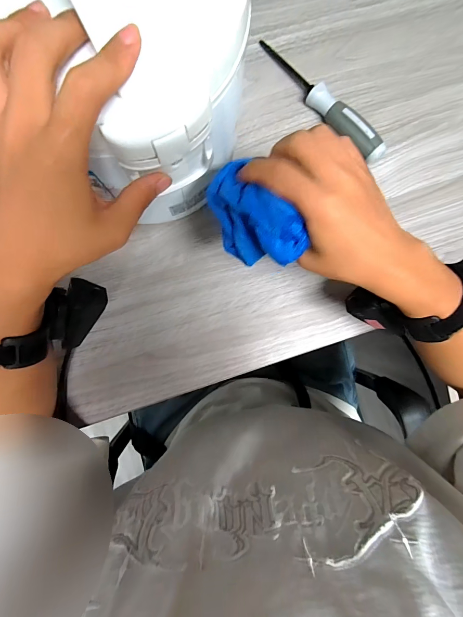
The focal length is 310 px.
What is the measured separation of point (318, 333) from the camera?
377mm

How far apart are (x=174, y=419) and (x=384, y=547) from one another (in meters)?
0.38

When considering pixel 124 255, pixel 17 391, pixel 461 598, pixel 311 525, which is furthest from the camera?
pixel 124 255

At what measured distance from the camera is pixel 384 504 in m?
0.23

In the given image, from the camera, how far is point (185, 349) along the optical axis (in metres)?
0.37

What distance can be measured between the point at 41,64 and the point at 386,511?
346mm

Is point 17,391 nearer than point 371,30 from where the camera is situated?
Yes

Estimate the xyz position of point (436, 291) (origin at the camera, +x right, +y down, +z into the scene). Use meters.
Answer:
(0.162, -0.014, 0.242)

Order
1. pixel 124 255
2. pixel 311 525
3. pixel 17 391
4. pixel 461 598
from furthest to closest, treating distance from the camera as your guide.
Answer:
pixel 124 255
pixel 17 391
pixel 311 525
pixel 461 598

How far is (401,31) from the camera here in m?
0.40

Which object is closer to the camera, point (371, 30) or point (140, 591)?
point (140, 591)

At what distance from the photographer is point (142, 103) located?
0.18 meters

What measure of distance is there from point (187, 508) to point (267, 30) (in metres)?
0.54

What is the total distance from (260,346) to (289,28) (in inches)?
16.08

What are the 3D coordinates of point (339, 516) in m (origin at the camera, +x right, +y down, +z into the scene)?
(0.080, 0.154, 0.227)

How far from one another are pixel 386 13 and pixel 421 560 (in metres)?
0.58

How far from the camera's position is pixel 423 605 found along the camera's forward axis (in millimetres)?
169

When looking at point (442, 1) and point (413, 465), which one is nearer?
point (413, 465)

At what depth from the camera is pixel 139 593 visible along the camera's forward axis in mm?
189

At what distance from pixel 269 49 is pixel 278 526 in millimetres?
512

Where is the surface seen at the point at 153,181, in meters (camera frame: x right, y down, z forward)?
(-0.054, -0.088, 0.212)

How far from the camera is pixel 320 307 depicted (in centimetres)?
37.6

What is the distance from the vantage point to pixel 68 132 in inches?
6.13
